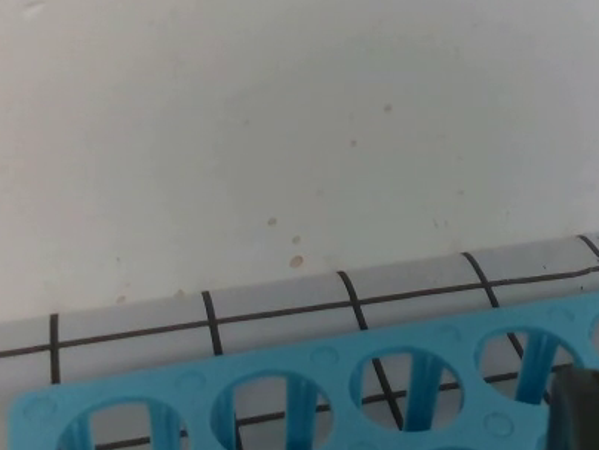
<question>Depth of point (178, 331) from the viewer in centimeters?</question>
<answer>Roughly 31.6 centimeters from the viewpoint.</answer>
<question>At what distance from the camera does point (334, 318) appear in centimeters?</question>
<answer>Depth: 31.5 centimeters.</answer>
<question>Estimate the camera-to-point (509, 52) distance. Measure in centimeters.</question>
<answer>Close to 30.0 centimeters.</answer>
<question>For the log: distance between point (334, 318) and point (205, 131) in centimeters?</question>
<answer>Estimated: 7.9 centimeters.</answer>
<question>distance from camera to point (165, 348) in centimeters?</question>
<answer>I'd estimate 31.1 centimeters.</answer>
